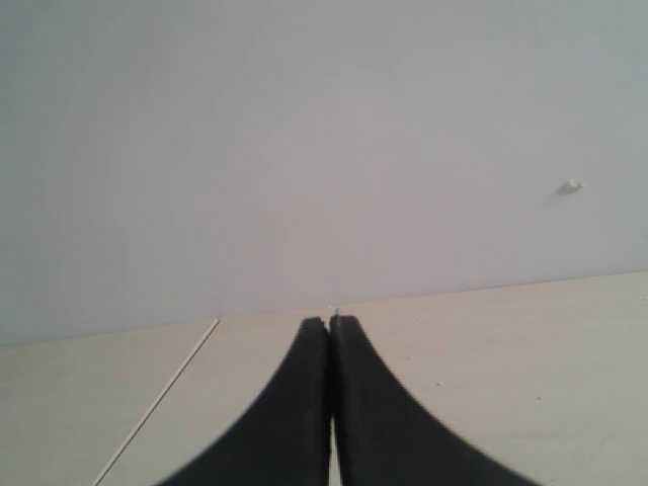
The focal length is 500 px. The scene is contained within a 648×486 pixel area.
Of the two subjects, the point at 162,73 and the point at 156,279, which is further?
the point at 156,279

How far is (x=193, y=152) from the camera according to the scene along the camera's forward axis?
0.67 metres

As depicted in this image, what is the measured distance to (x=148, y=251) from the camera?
73.9cm

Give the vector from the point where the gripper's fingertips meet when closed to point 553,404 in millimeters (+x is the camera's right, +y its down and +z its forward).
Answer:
(205, 133, 332)

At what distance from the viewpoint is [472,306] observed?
0.66 meters

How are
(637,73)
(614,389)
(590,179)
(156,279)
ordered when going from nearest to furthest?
(614,389) < (637,73) < (590,179) < (156,279)

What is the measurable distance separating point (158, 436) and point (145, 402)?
8.2 cm

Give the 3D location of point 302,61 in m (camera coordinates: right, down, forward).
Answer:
(-0.024, -0.191, 0.598)

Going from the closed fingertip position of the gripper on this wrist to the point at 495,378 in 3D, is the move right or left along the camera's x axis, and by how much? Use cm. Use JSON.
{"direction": "right", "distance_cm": 17.3}

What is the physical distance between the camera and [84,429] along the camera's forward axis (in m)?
0.57

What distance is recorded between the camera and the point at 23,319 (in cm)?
82.8

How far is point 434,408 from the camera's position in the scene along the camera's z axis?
0.48m

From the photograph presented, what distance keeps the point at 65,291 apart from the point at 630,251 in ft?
2.66

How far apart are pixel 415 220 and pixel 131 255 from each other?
42.1 cm

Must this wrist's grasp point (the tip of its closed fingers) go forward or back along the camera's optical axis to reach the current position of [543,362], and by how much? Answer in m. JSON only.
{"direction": "forward", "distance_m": 0.392}

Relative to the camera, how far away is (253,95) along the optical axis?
623mm

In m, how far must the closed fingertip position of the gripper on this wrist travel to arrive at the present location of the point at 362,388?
0.04

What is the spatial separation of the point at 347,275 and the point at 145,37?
1.327ft

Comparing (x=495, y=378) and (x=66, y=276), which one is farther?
(x=66, y=276)

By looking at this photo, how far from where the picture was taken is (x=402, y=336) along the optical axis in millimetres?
621

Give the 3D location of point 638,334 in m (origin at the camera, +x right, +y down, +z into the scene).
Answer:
(0.327, 0.118, 0.521)

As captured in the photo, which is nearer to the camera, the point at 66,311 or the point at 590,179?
the point at 590,179

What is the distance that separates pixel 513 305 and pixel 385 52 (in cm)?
35.1

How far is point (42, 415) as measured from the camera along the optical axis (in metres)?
0.63

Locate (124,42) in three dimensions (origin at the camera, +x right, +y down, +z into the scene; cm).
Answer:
(-24.5, -22.1, 62.1)

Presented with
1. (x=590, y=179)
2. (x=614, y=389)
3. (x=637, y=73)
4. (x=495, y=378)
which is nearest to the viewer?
(x=614, y=389)

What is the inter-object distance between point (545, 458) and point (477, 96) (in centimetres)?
38.2
